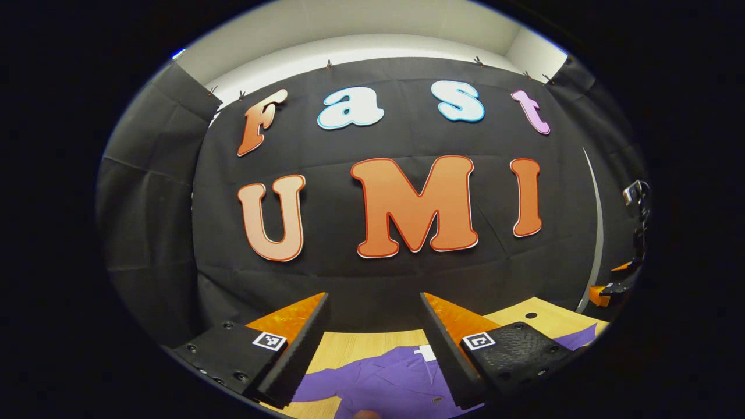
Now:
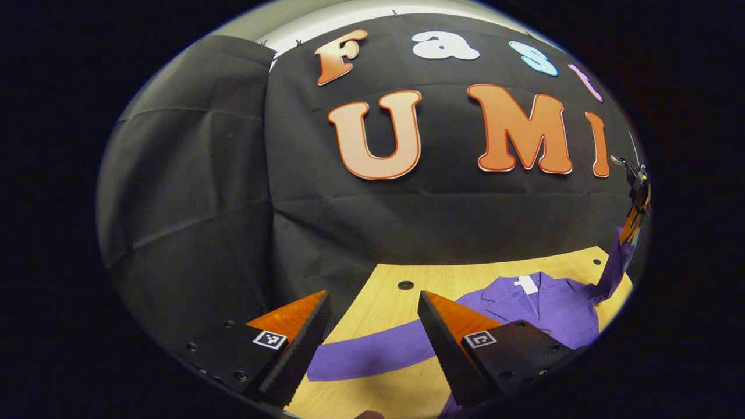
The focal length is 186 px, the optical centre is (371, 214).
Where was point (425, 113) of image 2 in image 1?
[309, 199]
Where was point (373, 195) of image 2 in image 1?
[272, 273]
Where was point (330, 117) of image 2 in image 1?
[239, 195]
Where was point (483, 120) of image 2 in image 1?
[363, 204]
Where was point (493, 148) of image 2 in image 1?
[372, 234]
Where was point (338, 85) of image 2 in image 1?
[251, 158]
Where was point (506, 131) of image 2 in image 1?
[388, 214]
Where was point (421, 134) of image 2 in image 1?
[303, 223]
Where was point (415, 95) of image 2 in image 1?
[300, 181]
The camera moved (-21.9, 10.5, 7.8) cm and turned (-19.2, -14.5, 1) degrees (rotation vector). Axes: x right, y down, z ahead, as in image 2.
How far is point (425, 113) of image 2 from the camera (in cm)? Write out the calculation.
In image 1: (309, 199)
Lens distortion: too large to triangulate
Depth by eye ≈ 47.4 cm
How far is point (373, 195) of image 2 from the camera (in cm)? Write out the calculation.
In image 1: (272, 273)
Lens distortion: too large to triangulate
Depth by eye ≈ 63.4 cm
